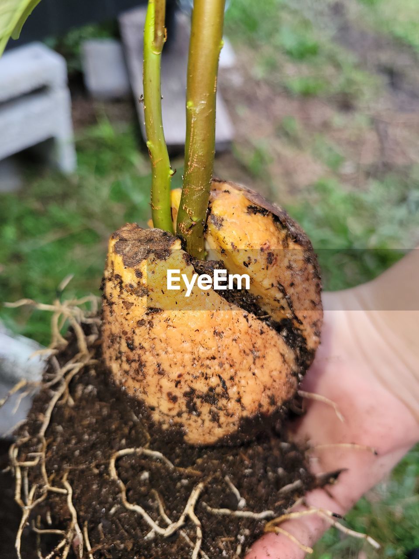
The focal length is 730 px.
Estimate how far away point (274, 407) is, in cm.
109.4
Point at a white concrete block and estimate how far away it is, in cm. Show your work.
Pixel: (105, 69)
Edge pixels: (95, 39), (114, 98)
Size in the image = √((114 - 95)² + (98 - 39)²) = 62 px
Physical size ≈ 21.0 cm
Depth = focal length × physical size / size in the image = 730 × 21.0 / 62 = 247.3 cm
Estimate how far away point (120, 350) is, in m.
1.074
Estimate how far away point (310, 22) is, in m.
3.021
